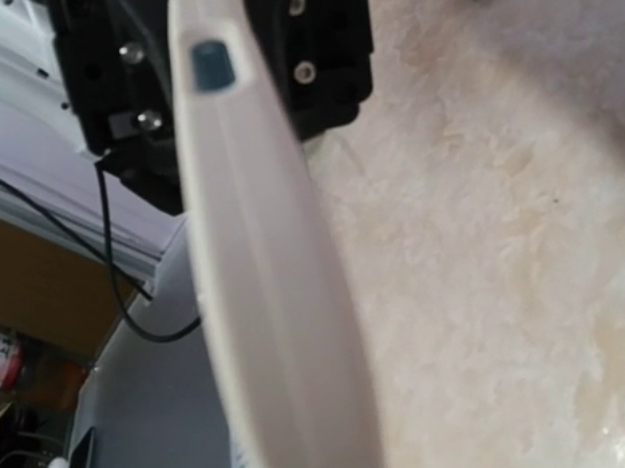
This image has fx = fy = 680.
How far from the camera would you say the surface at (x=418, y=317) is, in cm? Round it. Around 34 cm.
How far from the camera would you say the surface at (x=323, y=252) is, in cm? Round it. Around 6 cm.
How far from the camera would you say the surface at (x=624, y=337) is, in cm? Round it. Around 22 cm.
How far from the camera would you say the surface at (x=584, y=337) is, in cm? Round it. Around 24 cm.
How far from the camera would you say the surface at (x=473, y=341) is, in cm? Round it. Around 29 cm.
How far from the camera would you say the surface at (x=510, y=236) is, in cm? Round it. Around 30 cm.
